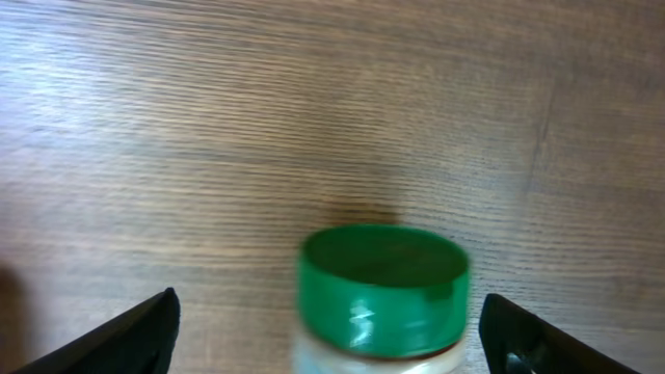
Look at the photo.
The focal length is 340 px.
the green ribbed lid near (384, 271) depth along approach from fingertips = 3 cm.
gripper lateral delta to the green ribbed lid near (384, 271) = 2 cm right.
